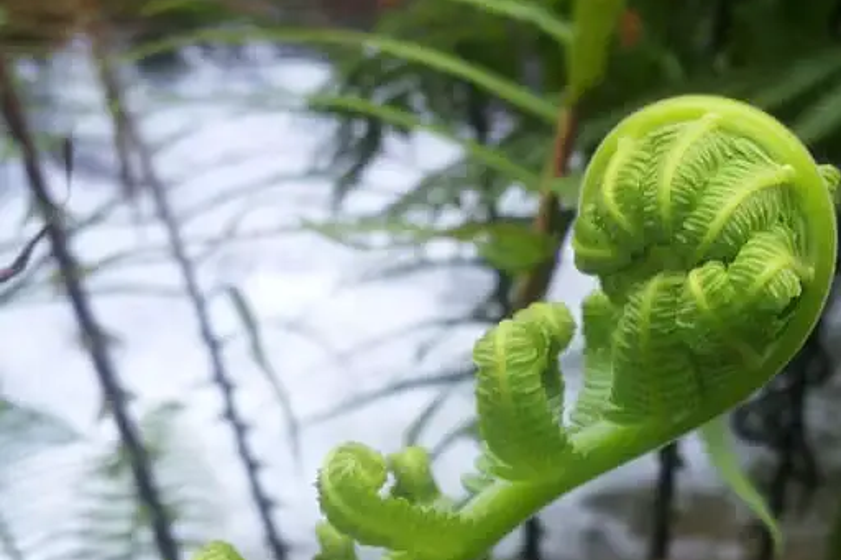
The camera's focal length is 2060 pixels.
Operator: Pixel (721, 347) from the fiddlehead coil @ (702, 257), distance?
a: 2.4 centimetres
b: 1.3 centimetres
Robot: b
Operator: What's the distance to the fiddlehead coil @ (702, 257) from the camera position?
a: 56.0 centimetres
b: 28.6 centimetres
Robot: b
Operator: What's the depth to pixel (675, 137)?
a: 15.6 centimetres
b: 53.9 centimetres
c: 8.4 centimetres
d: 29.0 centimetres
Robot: d
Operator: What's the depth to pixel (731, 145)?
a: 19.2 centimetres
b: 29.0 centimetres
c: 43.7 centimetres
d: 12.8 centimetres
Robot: b
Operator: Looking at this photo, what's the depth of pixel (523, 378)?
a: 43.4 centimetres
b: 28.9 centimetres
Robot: b
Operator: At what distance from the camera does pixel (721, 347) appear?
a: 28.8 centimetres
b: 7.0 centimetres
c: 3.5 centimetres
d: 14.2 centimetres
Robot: a
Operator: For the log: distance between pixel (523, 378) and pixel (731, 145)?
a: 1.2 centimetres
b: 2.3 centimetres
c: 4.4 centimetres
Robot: c
